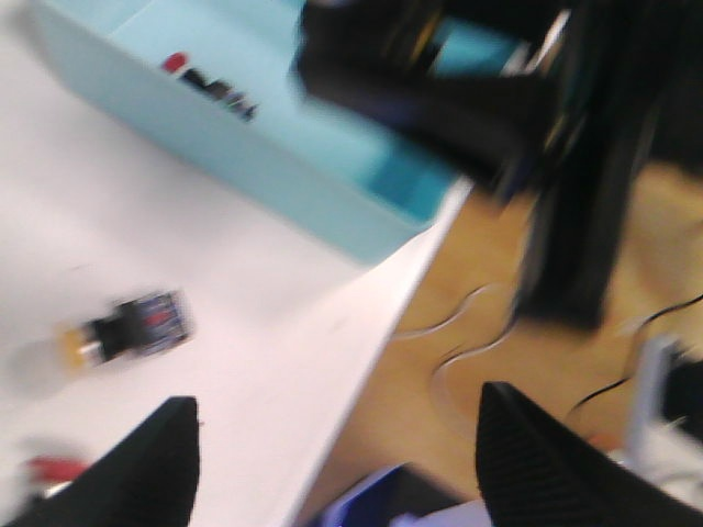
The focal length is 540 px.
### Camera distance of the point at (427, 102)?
6in

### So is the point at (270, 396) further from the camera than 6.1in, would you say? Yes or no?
yes

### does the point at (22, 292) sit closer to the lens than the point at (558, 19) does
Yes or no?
no

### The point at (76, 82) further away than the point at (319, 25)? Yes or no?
yes

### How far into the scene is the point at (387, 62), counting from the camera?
6in

